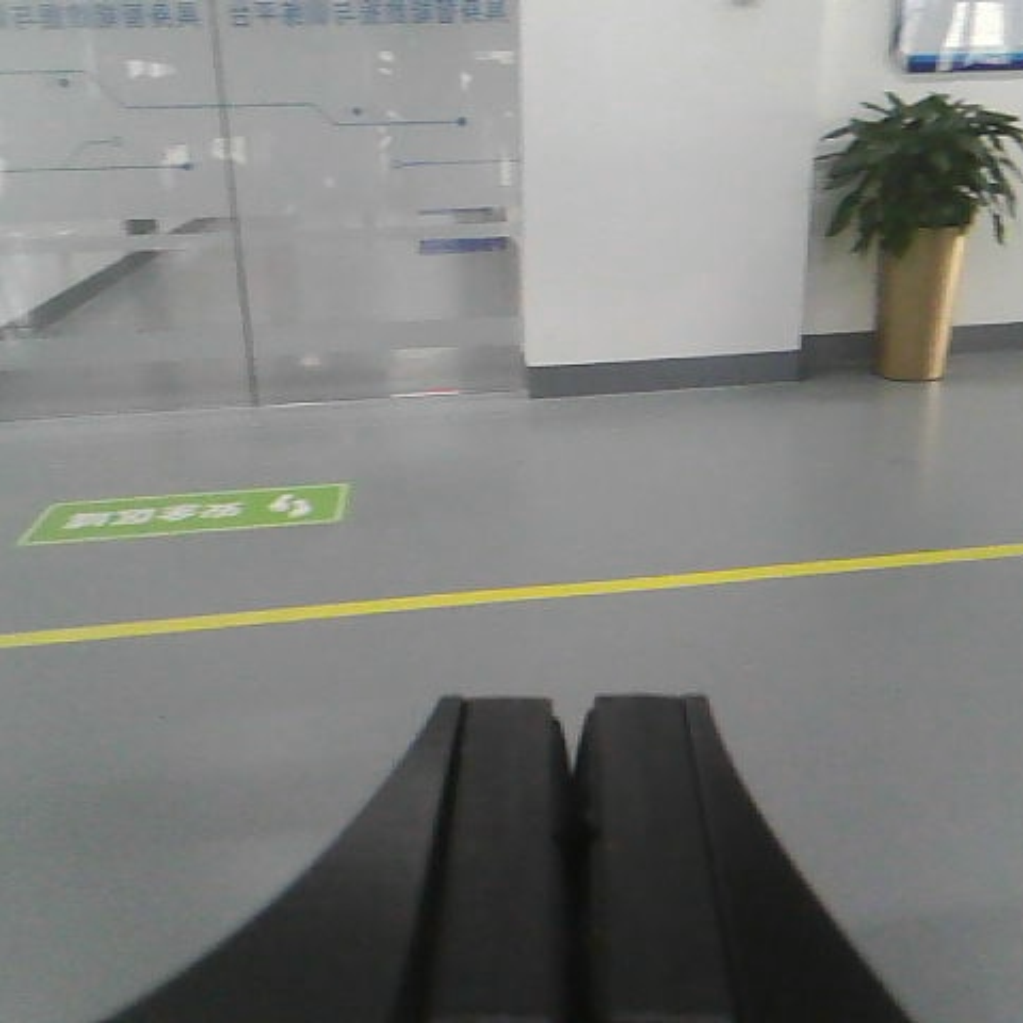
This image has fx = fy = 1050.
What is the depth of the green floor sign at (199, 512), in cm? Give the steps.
Physical span ≈ 71.9 cm
Endpoints: (33, 524), (346, 502)
Span in the image = √((346 - 33)² + (524 - 502)²) = 314 px
Depth = focal length × physical span / span in the image = 1050 × 71.9 / 314 = 240.4 cm
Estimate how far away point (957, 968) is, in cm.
123.1
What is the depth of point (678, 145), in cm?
321.4
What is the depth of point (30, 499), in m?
2.630
